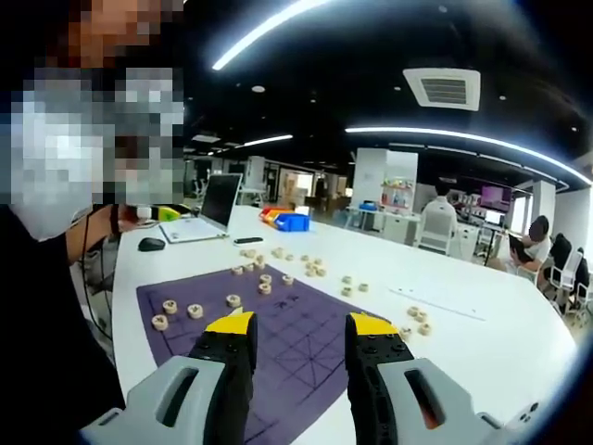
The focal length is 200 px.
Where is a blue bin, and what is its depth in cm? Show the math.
Position in the image: (287, 222)
Edges: (274, 222), (309, 222)
Size in the image = 309 - 274 = 35 px
Physical size ≈ 18.1 cm
Depth = focal length · physical size / size in the image = 200 · 18.1 / 35 = 103.4 cm
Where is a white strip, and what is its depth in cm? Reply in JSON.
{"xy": [373, 129], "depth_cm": 362.8}
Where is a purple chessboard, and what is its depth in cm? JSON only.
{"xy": [299, 377], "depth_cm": 19.1}
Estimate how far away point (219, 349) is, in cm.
6.7
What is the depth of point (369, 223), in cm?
427.7
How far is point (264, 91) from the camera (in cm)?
272.2
